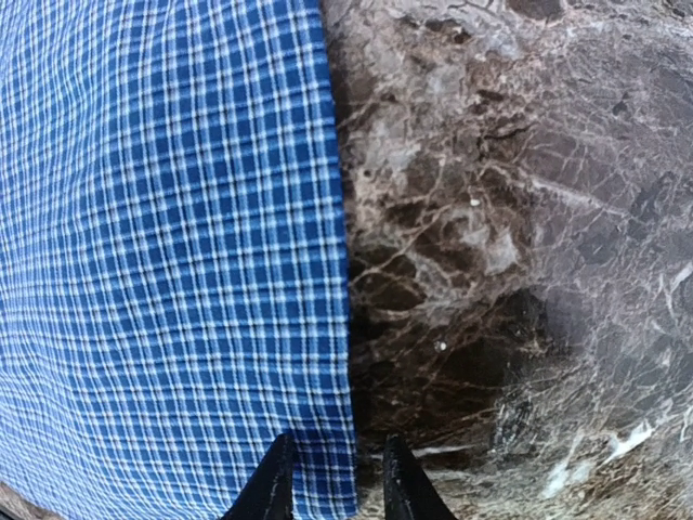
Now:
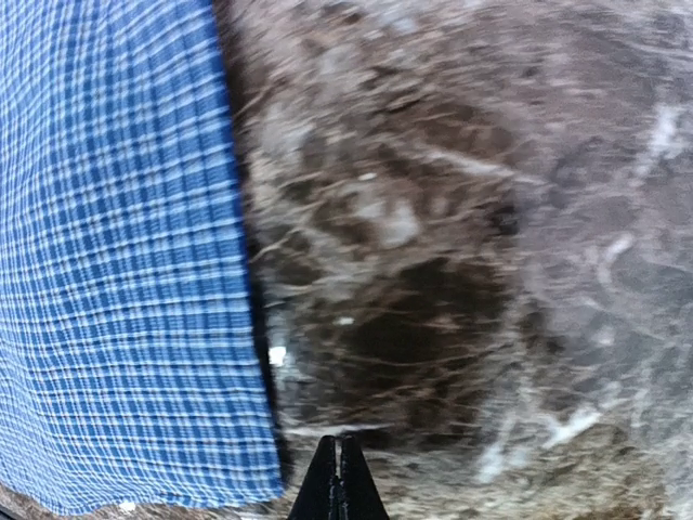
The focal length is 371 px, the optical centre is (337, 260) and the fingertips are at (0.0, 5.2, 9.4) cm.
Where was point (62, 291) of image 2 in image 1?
[120, 308]
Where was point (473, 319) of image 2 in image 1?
[558, 343]
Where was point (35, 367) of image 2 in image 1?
[80, 388]
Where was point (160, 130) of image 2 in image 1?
[246, 135]
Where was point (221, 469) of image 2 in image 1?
[295, 495]
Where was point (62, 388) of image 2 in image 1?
[112, 410]
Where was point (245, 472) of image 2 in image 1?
[321, 499]
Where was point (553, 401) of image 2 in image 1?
[617, 418]
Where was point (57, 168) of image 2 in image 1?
[120, 170]
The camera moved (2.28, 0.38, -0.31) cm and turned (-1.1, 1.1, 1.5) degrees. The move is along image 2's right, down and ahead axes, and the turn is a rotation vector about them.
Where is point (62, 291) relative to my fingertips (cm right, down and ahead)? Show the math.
Match in image 1: (120, 308)
Lens distortion: too large to triangulate
Depth by eye ~ 9.5 cm
Right of the camera ~ -8.7 cm
Down from the camera ~ 1.0 cm
Offset = (right, down, depth) - fingertips = (-8.7, 1.0, 9.5) - (0.0, 5.2, 9.4) = (-8.7, -4.2, 0.1) cm
Between the fingers? no
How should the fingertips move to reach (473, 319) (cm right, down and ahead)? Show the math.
Match in image 1: (558, 343)
Lens distortion: too large to triangulate
Depth by eye ~ 8.9 cm
Right of the camera ~ 3.5 cm
Down from the camera ~ 1.5 cm
Offset = (right, down, depth) - fingertips = (3.5, 1.5, 8.9) - (0.0, 5.2, 9.4) = (3.5, -3.7, -0.5) cm
Between the fingers? no
